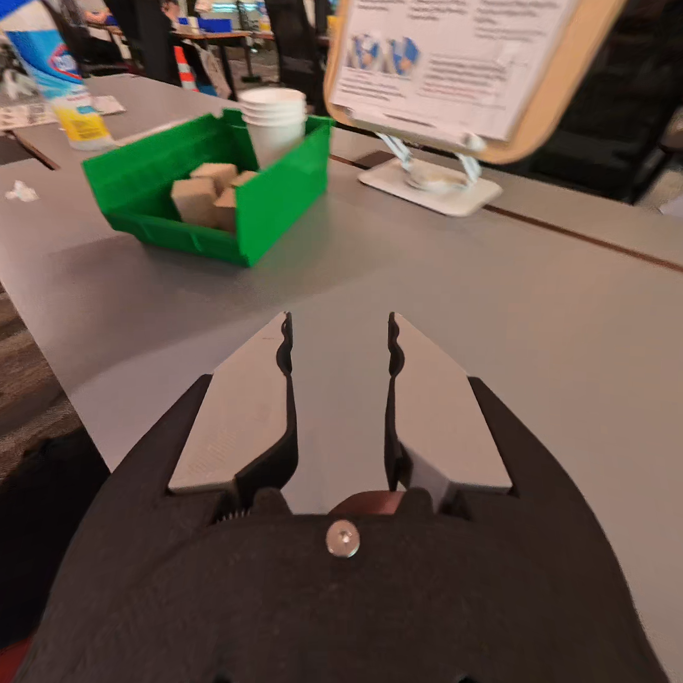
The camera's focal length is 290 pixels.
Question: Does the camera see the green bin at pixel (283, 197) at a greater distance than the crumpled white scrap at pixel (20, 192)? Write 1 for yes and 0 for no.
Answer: 0

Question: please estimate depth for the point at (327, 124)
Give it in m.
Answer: Approximately 0.436 m.

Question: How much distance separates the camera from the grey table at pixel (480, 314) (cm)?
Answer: Maybe 31.6 cm.

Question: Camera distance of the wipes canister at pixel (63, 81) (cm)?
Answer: Close to 57.6 cm.

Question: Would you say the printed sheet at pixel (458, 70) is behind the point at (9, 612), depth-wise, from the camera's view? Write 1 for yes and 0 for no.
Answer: 1

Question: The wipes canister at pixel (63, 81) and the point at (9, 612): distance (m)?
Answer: approx 0.869 m

